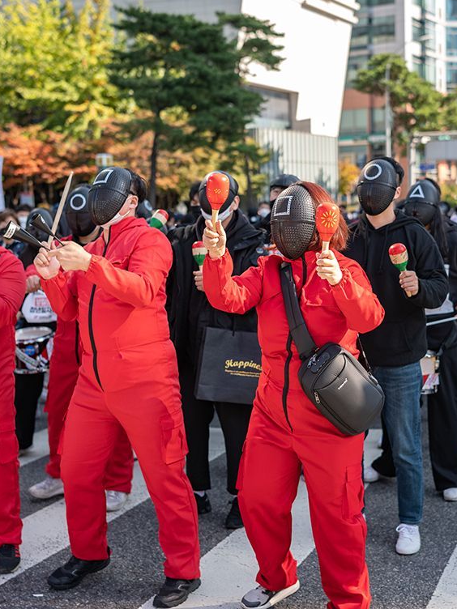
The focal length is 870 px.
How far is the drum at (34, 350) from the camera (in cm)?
681.6
